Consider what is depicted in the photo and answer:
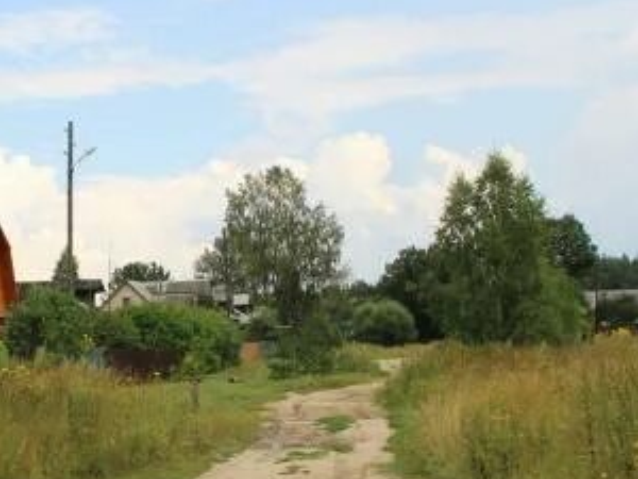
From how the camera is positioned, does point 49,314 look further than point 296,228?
No

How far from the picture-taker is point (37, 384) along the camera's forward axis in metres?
16.8

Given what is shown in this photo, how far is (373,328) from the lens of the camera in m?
70.4

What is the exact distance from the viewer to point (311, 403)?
2810cm

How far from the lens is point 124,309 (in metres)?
45.5

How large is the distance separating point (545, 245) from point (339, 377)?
33.7 ft

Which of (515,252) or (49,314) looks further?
(49,314)

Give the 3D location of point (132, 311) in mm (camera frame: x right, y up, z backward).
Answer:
(-6677, -2581, -44709)

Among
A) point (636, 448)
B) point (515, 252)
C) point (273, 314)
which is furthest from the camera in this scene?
point (273, 314)

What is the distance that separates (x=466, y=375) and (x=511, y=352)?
370cm

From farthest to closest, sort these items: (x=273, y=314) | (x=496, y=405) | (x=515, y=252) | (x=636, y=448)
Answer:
(x=273, y=314)
(x=515, y=252)
(x=496, y=405)
(x=636, y=448)

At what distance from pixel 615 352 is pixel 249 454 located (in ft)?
21.5

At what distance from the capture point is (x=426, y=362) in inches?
1121

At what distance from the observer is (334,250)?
7904 cm

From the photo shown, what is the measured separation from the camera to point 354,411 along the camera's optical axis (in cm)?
2486

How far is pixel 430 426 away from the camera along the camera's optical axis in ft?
54.4

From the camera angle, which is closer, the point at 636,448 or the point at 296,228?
the point at 636,448

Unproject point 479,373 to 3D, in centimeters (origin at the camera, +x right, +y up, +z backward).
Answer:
(293, -249, -2364)

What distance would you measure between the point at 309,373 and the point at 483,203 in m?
14.7

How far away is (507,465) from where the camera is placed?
12.7m

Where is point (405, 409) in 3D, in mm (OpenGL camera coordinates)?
(1584, -3169, -23538)

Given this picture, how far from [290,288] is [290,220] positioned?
596 cm

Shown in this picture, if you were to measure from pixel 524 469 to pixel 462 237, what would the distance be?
57.6 ft
